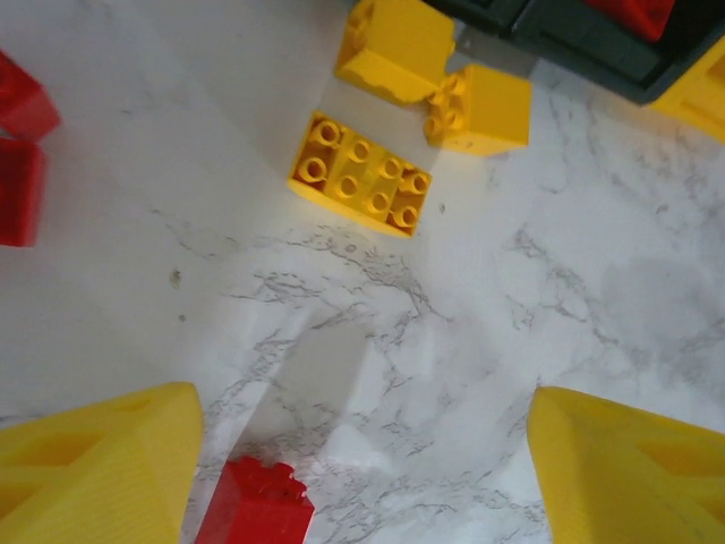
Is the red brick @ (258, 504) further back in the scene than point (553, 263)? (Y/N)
N
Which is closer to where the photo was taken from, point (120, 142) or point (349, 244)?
Point (120, 142)
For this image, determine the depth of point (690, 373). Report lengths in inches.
Around 14.0 inches
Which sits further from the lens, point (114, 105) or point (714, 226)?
Point (714, 226)
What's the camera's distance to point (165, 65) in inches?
Around 6.7 inches
